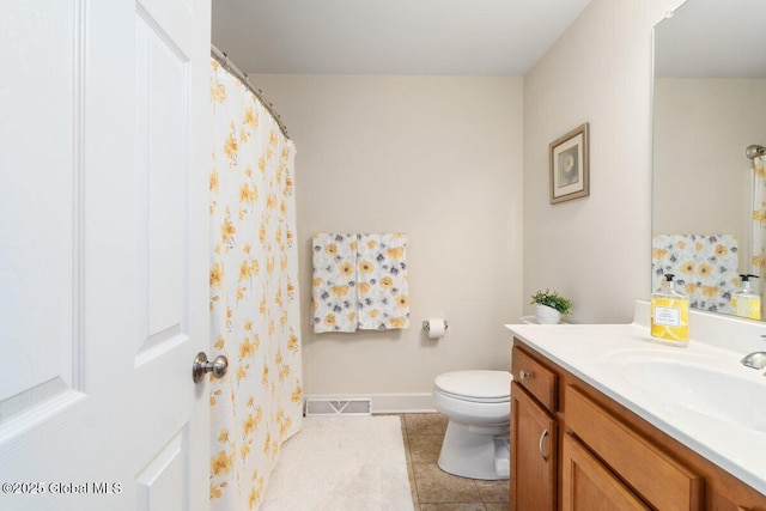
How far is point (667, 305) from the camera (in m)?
1.125
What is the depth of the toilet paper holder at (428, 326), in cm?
248.0
